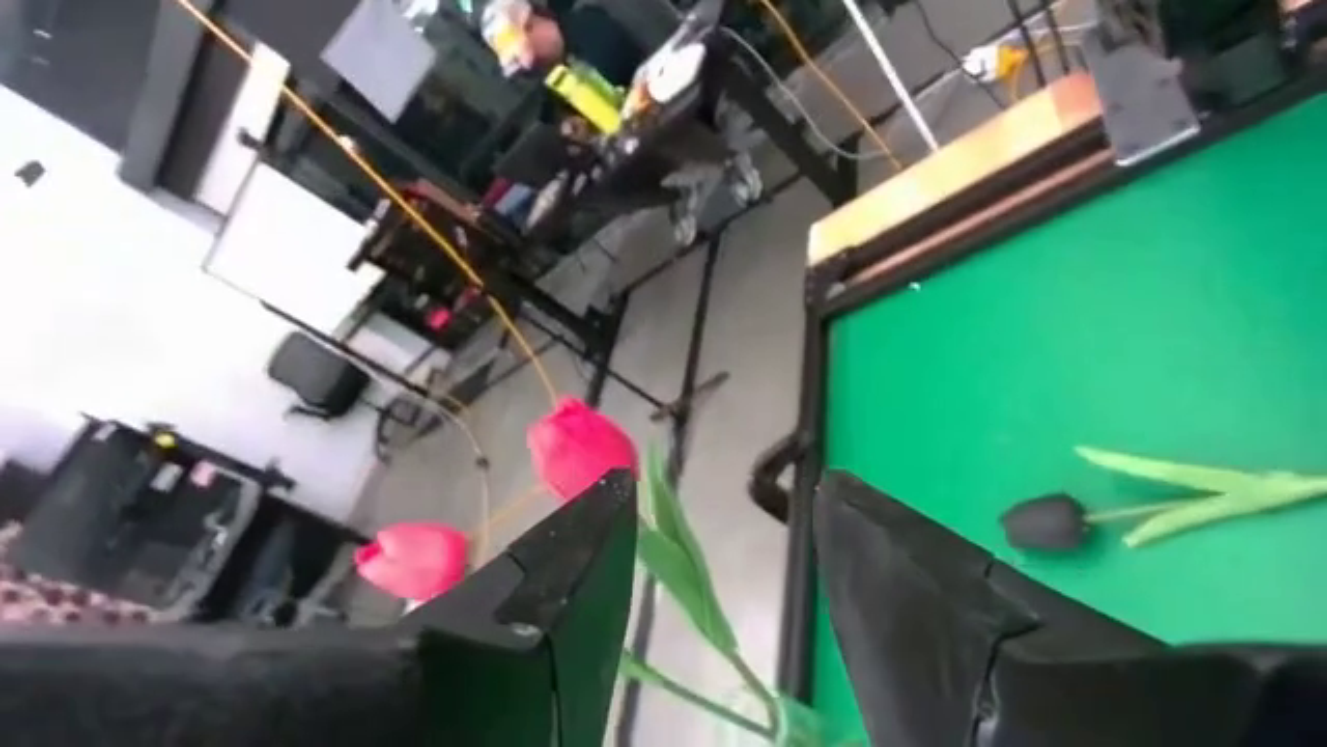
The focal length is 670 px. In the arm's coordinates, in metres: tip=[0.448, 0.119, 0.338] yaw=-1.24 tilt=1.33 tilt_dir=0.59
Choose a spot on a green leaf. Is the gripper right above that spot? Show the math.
Green leaf: at (1205, 478)
Where the gripper would land: below the image
Gap right in the image ≈ 0.059 m
Gap up in the image ≈ 0.174 m
Image right, in the arm's axes = (cos(yaw), sin(yaw)) = (cos(-1.24), sin(-1.24)) = (0.325, -0.946)
Image up, in the arm's axes = (-sin(yaw), cos(yaw)) = (0.946, 0.325)
Move = gap right × image right + gap up × image up = 0.059 × (0.325, -0.946) + 0.174 × (0.946, 0.325) = (0.184, 0.001) m
Target = tip + move = (0.448, 0.119) + (0.184, 0.001) = (0.632, 0.120) m
Length of the move = √(0.184² + 0.001²) = 0.184 m
Lined up (within 0.02 m)? 0.184 ≥ 0.02, so no
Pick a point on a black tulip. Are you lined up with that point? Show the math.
Black tulip: at (1043, 521)
Where the gripper would land: below the image
Gap right in the image ≈ -0.025 m
Gap up in the image ≈ 0.186 m
Image right, in the arm's axes = (cos(yaw), sin(yaw)) = (cos(-1.24), sin(-1.24)) = (0.325, -0.946)
Image up, in the arm's axes = (-sin(yaw), cos(yaw)) = (0.946, 0.325)
Move = gap right × image right + gap up × image up = -0.025 × (0.325, -0.946) + 0.186 × (0.946, 0.325) = (0.168, 0.084) m
Target = tip + move = (0.448, 0.119) + (0.168, 0.084) = (0.616, 0.203) m
Length of the move = √(0.168² + 0.084²) = 0.188 m
Lined up (within 0.02 m)? 0.188 ≥ 0.02, so no
